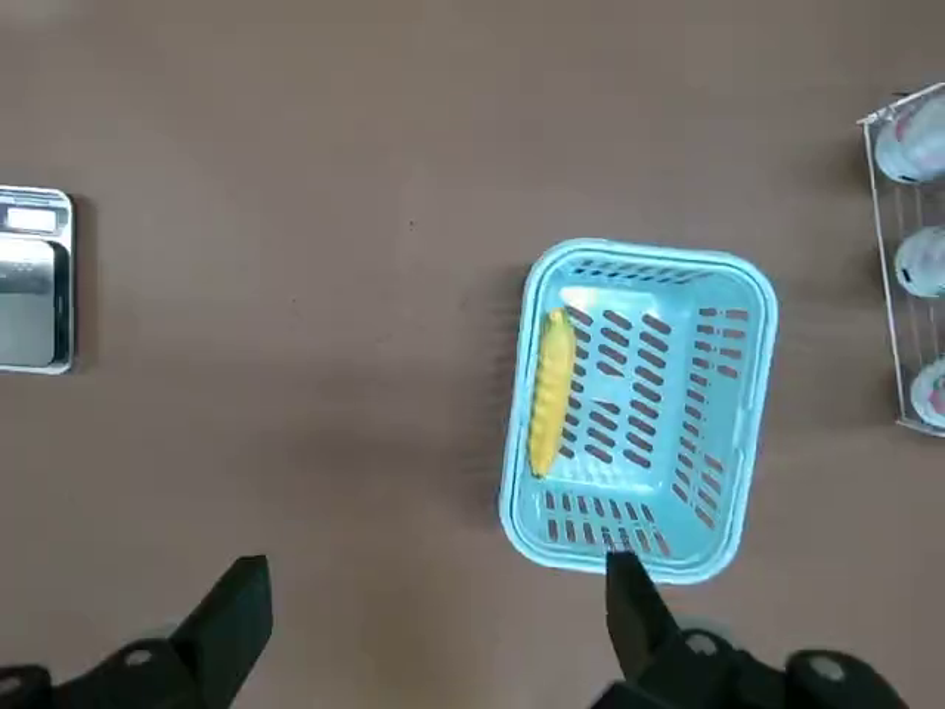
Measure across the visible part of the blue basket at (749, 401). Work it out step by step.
Physical span: about 20.2 cm
Edge pixels: (511, 392), (759, 427)
Span in pixels = sqrt((759 - 511)^2 + (427 - 392)^2) = 250 px
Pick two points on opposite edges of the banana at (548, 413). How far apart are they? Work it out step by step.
Physical span: about 18.0 cm
Edge pixels: (540, 477), (563, 307)
Span in pixels = sqrt((563 - 540)^2 + (477 - 307)^2) = 172 px
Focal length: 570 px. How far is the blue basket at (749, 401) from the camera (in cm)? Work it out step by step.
Distance = focal length * physical span / span in pixels = 570 * 20.2 / 250 = 46.1 cm
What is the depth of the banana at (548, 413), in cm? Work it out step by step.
Distance = focal length * physical span / span in pixels = 570 * 18.0 / 172 = 59.7 cm
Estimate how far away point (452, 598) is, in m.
0.654
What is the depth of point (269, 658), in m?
0.680
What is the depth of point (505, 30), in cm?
58.5
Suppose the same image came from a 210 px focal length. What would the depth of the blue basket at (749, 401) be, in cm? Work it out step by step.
Distance = focal length * physical span / span in pixels = 210 * 20.2 / 250 = 17.0 cm
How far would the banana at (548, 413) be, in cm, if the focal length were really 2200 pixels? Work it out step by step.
Distance = focal length * physical span / span in pixels = 2200 * 18.0 / 172 = 230.2 cm
